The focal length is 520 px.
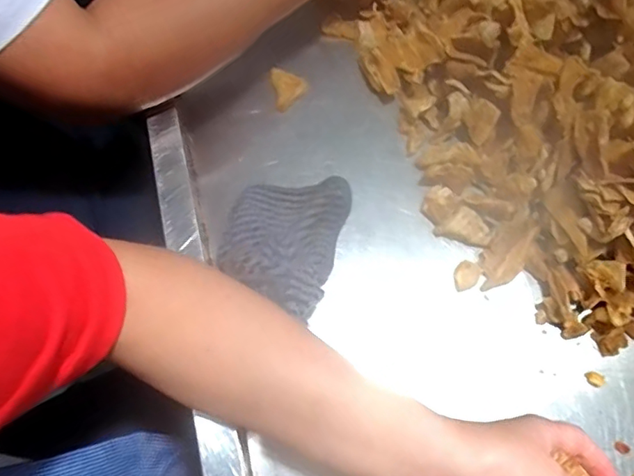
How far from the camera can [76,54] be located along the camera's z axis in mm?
341

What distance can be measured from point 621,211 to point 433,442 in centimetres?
22.7

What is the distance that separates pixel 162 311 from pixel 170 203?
122 mm

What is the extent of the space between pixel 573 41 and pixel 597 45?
2.0 centimetres

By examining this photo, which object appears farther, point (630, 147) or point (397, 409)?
point (630, 147)

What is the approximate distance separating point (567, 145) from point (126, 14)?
351mm

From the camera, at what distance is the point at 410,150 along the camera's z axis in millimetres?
471

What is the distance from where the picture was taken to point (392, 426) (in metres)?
0.29

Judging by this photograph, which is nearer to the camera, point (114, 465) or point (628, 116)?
point (628, 116)

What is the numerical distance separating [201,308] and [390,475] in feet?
0.45

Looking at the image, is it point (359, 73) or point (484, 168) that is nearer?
point (484, 168)

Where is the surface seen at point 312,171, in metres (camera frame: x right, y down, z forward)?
(-0.004, -0.059, 0.460)

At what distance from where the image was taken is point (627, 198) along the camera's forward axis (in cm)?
38.1

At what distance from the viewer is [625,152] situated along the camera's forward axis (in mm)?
379

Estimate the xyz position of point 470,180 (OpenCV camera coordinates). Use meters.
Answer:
(0.133, -0.050, 0.451)

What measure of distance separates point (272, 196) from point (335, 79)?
141 millimetres

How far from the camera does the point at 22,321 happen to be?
230mm

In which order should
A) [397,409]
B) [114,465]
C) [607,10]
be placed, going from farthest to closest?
[114,465]
[607,10]
[397,409]

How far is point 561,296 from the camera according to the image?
0.41 metres

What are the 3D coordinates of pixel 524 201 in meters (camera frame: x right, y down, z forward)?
(0.172, -0.030, 0.431)

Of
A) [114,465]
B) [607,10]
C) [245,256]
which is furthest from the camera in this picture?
[114,465]

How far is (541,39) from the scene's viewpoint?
0.45 m

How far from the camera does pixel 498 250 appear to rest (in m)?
0.43
